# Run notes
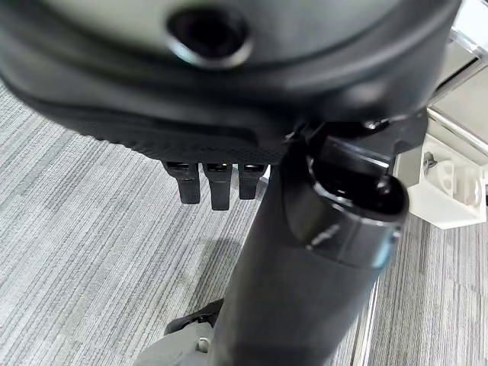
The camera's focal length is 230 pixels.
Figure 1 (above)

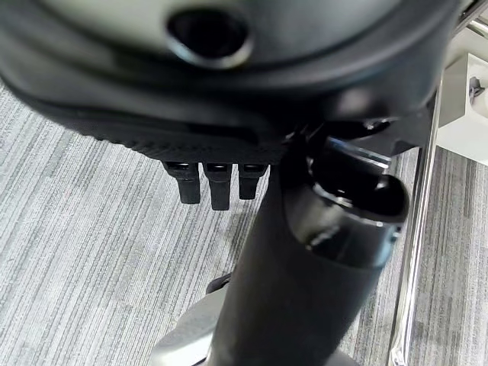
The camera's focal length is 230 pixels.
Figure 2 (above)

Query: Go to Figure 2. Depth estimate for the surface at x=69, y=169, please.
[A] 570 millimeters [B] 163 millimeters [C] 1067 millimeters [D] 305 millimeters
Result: [A]
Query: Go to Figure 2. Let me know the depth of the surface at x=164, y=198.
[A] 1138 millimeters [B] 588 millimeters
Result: [B]
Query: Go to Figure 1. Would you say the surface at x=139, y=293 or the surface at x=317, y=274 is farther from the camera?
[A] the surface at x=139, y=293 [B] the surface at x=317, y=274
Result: [A]
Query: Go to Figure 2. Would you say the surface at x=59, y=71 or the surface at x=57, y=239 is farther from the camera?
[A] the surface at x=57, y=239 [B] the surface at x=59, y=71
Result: [A]
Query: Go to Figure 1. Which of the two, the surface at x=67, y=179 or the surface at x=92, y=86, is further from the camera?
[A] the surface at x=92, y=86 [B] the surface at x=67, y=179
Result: [B]
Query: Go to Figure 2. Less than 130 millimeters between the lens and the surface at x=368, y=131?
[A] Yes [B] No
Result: [A]
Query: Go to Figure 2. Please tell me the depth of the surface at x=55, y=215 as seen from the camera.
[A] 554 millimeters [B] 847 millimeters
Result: [A]
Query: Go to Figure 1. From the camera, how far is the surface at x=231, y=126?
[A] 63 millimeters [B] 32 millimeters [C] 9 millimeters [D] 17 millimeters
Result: [A]
